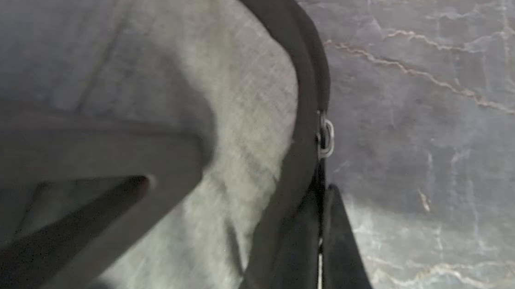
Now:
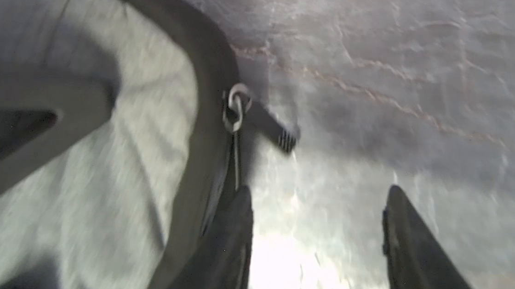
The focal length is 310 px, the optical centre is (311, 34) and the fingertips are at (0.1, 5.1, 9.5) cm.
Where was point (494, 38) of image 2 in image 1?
out of view
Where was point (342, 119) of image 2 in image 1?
[371, 96]
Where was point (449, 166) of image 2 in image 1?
[490, 145]
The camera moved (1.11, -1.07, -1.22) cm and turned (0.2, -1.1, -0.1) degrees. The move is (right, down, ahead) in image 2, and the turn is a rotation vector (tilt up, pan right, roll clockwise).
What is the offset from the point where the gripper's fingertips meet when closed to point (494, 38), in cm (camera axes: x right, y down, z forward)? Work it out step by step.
In image 1: out of view, so can't triangulate
Depth by eye ≈ 11.5 cm
Right of the camera = (x − centre x) × depth / focal length = (494 − 311) × 11.5 / 310 = 6.8 cm
Down from the camera = (y − centre y) × depth / focal length = (38 − 34) × 11.5 / 310 = 0.1 cm
Offset = (right, down, depth) − fingertips = (6.8, 0.1, 11.5) − (0.1, 5.1, 9.5) = (6.7, -5.0, 2.0) cm
Is that point where the fingertips would close? no
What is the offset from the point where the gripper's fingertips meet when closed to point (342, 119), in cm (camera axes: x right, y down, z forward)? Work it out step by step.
In image 1: (371, 96)
Lens distortion: small
Corrected for the turn = (371, 96) rotated by (-0.2, 1.1, 0.1) degrees = (377, 97)
Shift in x = 377 − 342 = 35 px
Pixels from centre = 377 − 311 = 66 px
Depth = (focal length × move right − pixels from centre × move ahead) / shift = (310 × 1.11 − 66 × (-1.22)) / 35 = (344.1 − (-80.52)) / 35 = 424.62 / 35 = 12.1 cm
Right of the camera ≈ 1.2 cm
Down from the camera ≈ 3.1 cm
Offset = (right, down, depth) − fingertips = (1.2, 3.1, 12.1) − (0.1, 5.1, 9.5) = (1.1, -2.0, 2.6) cm
Is that point where the fingertips would close? no
